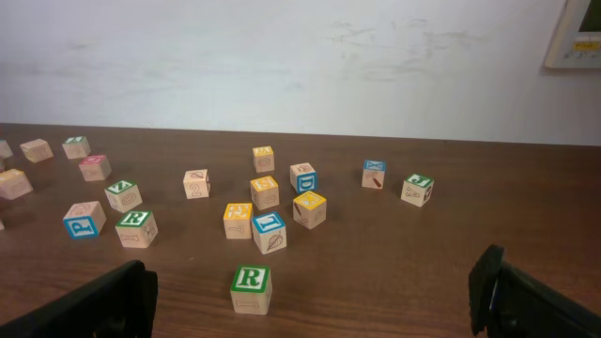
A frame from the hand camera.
> Of the two, pixel column 28, row 153 and pixel column 246, row 276, which is closest to the camera?
pixel column 246, row 276
> Which object lies further away from the lens, pixel column 169, row 126 or pixel column 543, row 105?
pixel column 169, row 126
> Report the depth value at pixel column 479, row 137. Report lengths in cm.
58.7
> I'd like the distance from the camera to pixel column 40, row 103. Report lengths in cm.
68.0
> how far away is pixel column 54, row 154 from the camera in this shot
Report lengths in cm.
56.9
